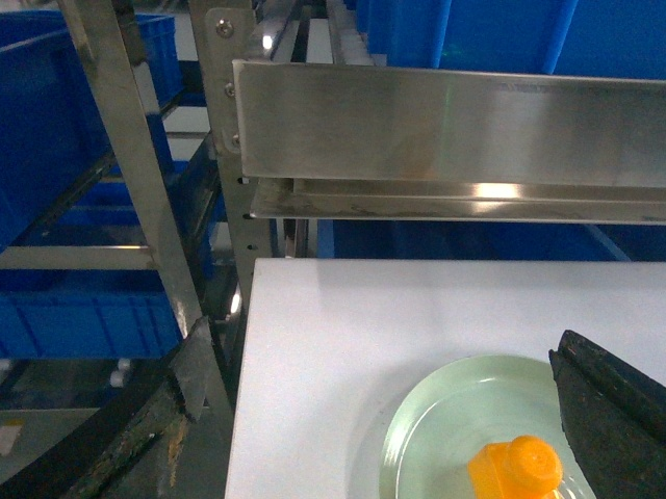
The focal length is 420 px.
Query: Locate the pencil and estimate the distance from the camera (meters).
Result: Pencil not visible.
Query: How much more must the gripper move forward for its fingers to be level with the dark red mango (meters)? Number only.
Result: No dark red mango in view.
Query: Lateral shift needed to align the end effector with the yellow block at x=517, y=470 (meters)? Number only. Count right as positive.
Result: 0.076
